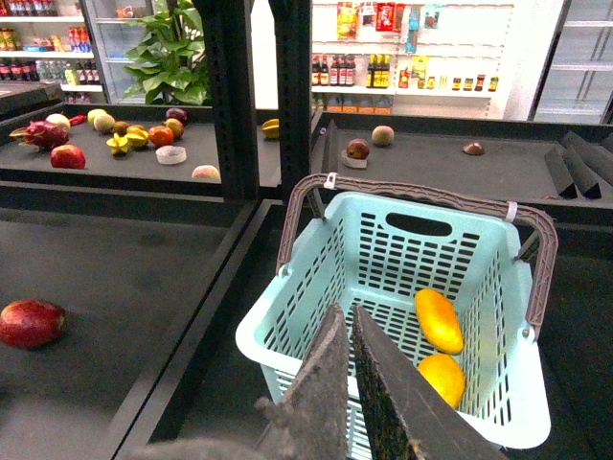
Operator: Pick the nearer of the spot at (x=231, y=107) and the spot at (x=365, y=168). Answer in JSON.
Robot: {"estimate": "spot at (x=231, y=107)"}
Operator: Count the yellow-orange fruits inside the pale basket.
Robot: Two fruits
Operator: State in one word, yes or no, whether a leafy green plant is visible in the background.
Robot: Yes
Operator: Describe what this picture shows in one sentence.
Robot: A dark gripper reaches toward a pale mint shopping basket holding yellow-orange fruit in a shop-like setting, with more fruit on dark counters and stocked shelves behind.
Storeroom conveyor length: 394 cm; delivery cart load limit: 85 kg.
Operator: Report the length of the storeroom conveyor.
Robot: 394 cm
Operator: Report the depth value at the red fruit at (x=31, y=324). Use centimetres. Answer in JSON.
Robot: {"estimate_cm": 57.8}
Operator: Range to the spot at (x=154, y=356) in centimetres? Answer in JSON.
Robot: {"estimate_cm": 52.2}
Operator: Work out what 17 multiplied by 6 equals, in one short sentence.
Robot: 17 multiplied by 6 equals 102.
